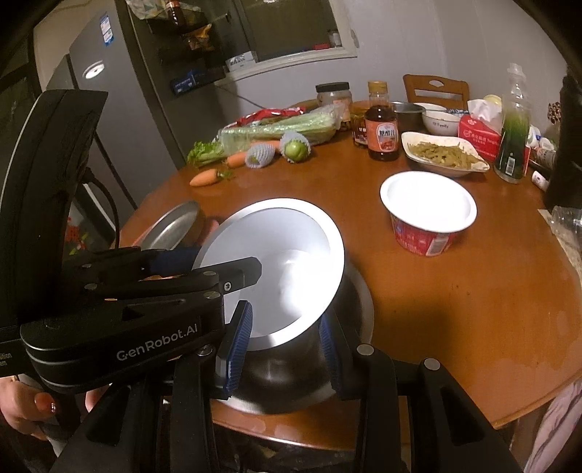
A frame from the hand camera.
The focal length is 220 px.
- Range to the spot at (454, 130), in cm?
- Approximately 35.5 centimetres
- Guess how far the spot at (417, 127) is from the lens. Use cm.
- Approximately 44.1 centimetres
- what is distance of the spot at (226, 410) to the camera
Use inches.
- Approximately 5.9 inches
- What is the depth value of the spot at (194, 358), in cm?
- Approximately 7.1 centimetres
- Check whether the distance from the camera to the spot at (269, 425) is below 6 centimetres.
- No
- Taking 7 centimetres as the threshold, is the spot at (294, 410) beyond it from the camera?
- Yes
